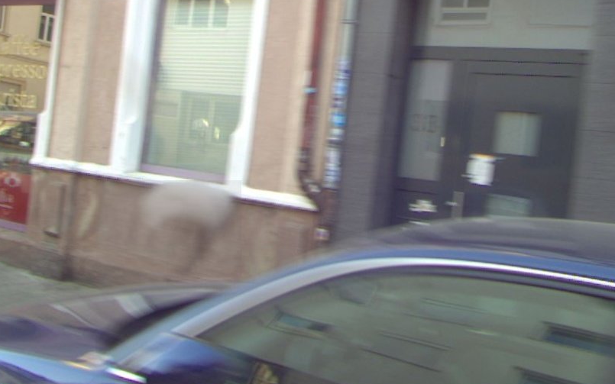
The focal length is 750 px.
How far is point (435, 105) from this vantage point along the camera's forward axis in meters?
5.83

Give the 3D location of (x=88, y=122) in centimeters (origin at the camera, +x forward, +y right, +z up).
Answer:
(736, -215, 65)

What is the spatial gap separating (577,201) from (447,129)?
119 centimetres

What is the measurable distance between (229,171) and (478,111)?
2.32 metres

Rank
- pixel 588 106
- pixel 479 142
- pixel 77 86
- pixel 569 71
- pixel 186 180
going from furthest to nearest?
1. pixel 77 86
2. pixel 186 180
3. pixel 479 142
4. pixel 569 71
5. pixel 588 106

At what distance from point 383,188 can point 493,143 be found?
903mm

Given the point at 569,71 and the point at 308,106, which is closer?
the point at 569,71

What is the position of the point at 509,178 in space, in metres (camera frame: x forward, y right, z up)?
(5.45, 1.46, 0.10)

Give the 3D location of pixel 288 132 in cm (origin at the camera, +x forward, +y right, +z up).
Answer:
(617, -16, 47)

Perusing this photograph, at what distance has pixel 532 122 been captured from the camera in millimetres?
5445

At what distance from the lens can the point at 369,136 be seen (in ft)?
18.7

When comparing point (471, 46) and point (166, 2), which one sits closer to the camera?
point (471, 46)

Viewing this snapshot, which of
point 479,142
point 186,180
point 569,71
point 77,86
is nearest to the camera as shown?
point 569,71

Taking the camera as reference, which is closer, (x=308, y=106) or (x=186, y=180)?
(x=308, y=106)

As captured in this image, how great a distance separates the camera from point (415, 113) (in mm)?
5925

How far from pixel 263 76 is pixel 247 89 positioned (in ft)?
0.66

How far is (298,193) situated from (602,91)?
7.79 ft

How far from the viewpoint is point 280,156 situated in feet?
20.4

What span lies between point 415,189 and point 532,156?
3.02 feet

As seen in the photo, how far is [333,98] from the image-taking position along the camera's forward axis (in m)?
5.86

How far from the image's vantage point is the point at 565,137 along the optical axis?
524 cm

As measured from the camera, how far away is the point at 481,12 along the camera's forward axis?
18.4ft

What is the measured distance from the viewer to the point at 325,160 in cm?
591
